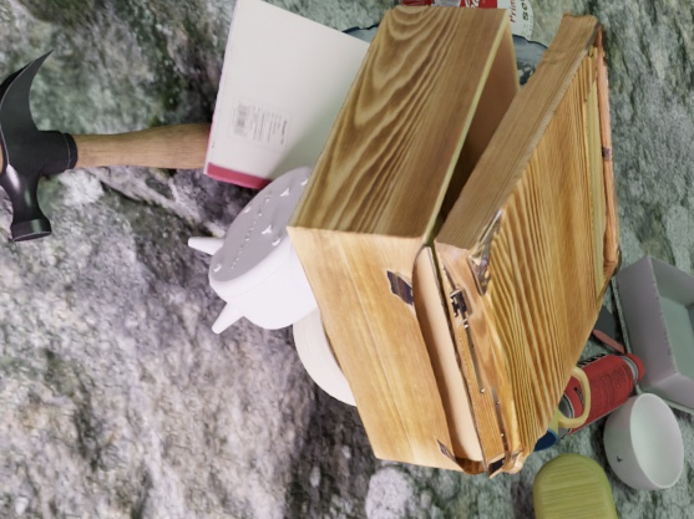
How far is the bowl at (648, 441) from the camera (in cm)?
126.3
